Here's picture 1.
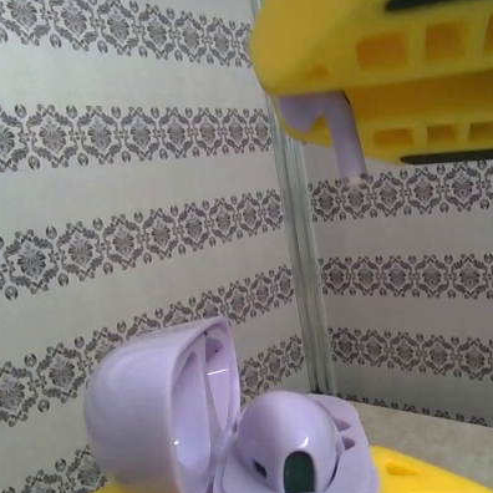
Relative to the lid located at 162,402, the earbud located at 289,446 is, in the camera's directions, 15 mm to the right, 6 mm down and 1 mm forward.
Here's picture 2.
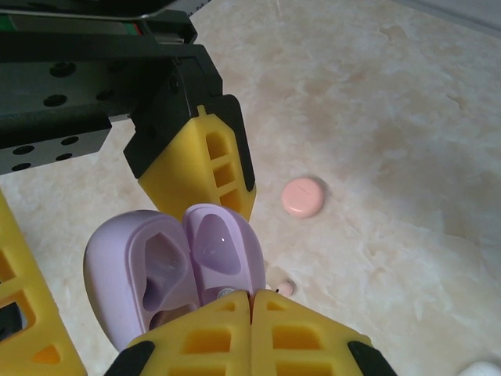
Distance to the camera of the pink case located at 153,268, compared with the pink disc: closer.
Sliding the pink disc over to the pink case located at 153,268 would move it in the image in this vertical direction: down.
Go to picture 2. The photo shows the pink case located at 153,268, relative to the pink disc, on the left.
